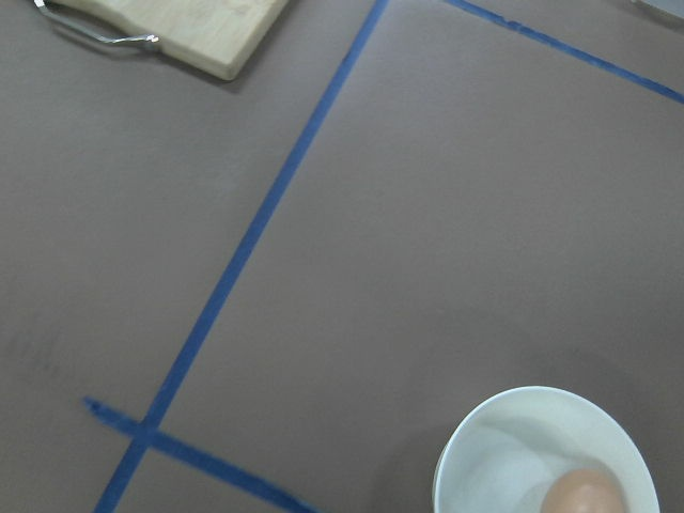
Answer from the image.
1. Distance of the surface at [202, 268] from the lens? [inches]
approx. 12.8in
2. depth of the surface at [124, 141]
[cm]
approx. 35.0cm
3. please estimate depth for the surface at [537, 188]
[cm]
approx. 37.1cm
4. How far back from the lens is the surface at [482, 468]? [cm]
approx. 30.8cm
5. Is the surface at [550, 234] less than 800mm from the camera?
yes
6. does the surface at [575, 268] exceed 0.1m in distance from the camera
yes
